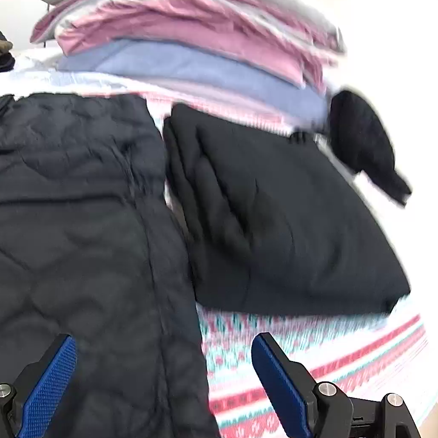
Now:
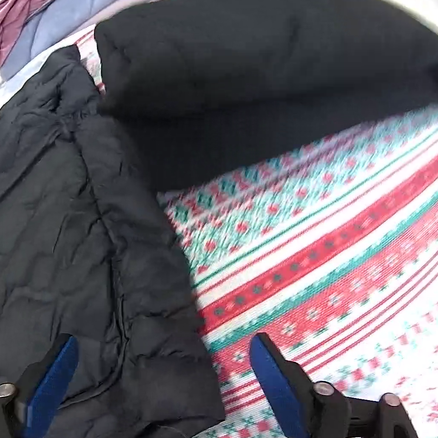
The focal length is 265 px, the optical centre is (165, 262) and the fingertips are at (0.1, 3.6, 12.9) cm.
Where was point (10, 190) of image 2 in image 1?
[50, 203]
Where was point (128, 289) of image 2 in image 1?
[174, 374]
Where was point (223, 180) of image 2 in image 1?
[234, 315]
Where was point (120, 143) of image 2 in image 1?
[181, 243]
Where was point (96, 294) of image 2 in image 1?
[147, 368]
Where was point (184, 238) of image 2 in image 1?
[204, 347]
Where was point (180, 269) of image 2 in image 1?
[206, 371]
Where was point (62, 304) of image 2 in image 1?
[110, 363]
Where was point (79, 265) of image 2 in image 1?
[133, 336]
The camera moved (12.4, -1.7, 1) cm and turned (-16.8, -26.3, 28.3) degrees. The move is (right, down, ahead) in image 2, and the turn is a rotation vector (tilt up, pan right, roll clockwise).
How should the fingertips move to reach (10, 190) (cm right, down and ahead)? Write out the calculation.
Same point in image 1: (50, 203)
Lens distortion: too large to triangulate
Depth: about 23.0 cm
Right of the camera: about -15.8 cm
Down from the camera: about -7.4 cm
From the fingertips = (right, down, depth) - fingertips = (-15.8, -7.4, 23.0) - (0.1, 3.6, 12.9) = (-15.9, -11.0, 10.1) cm
If I closed now, would that point be between the fingertips? no
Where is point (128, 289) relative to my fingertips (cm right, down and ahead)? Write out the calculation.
Same point in image 1: (174, 374)
Lens distortion: small
Corrected for the turn = (174, 374) rotated by (16.8, 26.3, -28.3) degrees = (338, 252)
Shift in x = 338 - 128 = 210 px
Pixels from centre = 338 - 165 = 173 px
Depth = (focal length * move right - pixels from centre * move ahead) / shift = (265 * 12.4 - 173 * 1) / 210 = (3286 - 173) / 210 = 3113 / 210 = 14.8 cm
Right of the camera = (x - centre x) * depth / focal length = (128 - 165) * 14.8 / 265 = -2.1 cm
Down from the camera = (y - centre y) * depth / focal length = (289 - 262) * 14.8 / 265 = 1.5 cm
From the fingertips = (right, down, depth) - fingertips = (-2.1, 1.5, 14.8) - (0.1, 3.6, 12.9) = (-2.2, -2.1, 1.9) cm
If I closed now, would that point be between the fingertips? no
